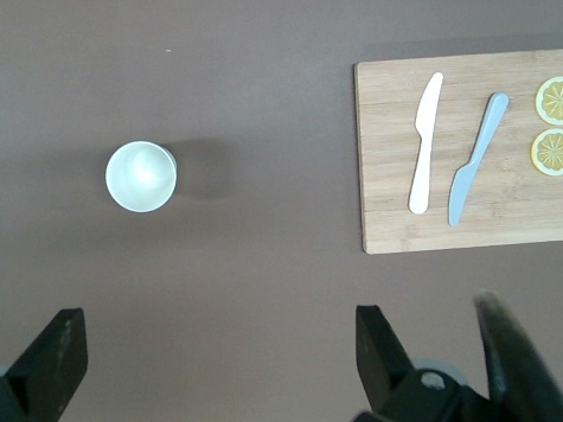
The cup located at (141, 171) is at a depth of 22.0 in.
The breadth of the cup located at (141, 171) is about 3.3 in.
